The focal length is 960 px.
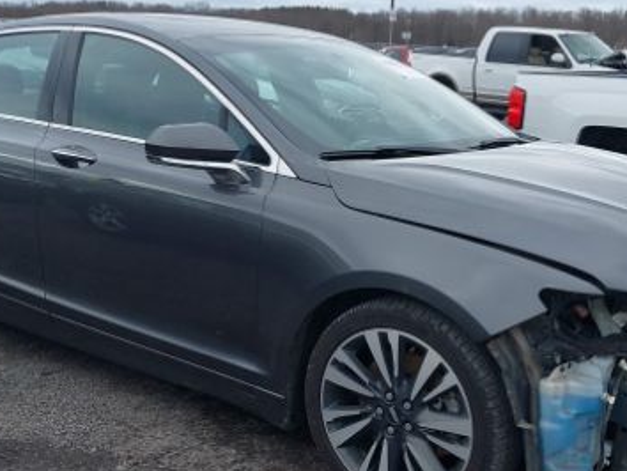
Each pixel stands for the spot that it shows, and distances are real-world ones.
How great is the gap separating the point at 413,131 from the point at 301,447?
1.38 meters

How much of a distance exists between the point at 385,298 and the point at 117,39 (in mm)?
1821

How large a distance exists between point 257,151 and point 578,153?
1451mm

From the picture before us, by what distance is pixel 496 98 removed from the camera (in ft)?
59.8

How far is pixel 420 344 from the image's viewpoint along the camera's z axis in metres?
3.07

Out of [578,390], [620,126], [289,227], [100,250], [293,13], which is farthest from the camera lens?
[293,13]

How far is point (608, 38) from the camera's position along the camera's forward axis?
53.8 meters

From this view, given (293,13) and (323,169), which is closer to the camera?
(323,169)

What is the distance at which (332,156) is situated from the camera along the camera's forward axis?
3550 millimetres

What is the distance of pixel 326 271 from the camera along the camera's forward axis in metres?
3.27

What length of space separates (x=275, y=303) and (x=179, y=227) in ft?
1.73

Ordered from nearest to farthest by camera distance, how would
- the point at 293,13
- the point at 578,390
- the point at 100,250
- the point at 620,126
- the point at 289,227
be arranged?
the point at 578,390 < the point at 289,227 < the point at 100,250 < the point at 620,126 < the point at 293,13

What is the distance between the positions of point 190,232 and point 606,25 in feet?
189

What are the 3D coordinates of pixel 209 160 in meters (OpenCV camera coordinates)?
(-0.37, -0.27, 3.47)

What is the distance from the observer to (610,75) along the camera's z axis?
738 cm

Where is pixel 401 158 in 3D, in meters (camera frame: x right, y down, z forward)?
(0.33, -0.29, 3.66)

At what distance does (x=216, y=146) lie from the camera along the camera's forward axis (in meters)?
3.45

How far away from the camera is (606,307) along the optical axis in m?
3.01

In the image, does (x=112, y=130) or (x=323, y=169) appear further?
(x=112, y=130)

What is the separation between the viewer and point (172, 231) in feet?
12.2

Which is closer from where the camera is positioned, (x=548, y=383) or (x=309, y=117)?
(x=548, y=383)

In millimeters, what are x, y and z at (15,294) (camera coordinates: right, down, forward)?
(-1369, 274, 4467)

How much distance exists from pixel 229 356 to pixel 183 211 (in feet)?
1.90
